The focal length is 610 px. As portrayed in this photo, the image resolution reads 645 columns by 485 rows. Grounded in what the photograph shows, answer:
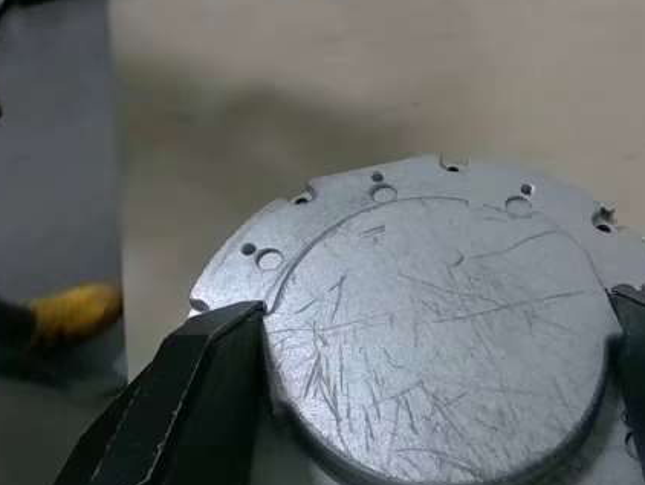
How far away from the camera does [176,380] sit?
73 millimetres

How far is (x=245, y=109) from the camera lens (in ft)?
0.660

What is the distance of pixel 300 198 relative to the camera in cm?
11.9

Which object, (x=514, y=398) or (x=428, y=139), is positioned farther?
(x=428, y=139)

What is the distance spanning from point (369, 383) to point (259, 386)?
1.7 cm

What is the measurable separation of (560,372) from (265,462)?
4.5 centimetres

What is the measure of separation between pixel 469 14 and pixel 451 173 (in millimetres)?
111

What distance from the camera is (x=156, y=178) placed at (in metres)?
0.193

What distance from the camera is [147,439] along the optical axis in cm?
6.4

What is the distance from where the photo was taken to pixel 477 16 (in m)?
0.201

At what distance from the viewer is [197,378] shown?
0.240ft

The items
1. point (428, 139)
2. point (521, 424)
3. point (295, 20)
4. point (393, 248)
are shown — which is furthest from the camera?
point (295, 20)

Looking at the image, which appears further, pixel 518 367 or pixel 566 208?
pixel 566 208

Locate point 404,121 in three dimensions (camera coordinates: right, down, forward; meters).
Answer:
(0.025, -0.036, 0.181)

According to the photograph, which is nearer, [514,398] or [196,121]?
[514,398]

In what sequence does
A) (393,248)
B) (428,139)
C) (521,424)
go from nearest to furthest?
(521,424), (393,248), (428,139)

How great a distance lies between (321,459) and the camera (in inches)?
3.35

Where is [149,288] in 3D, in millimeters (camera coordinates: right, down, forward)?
(-47, 13, 169)

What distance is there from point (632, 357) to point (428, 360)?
0.100 feet

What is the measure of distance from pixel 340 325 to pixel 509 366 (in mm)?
27

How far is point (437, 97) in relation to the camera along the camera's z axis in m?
0.184

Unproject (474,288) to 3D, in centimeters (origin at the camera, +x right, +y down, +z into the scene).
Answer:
(2.5, 0.8, 9.7)

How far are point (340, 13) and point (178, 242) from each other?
105 millimetres
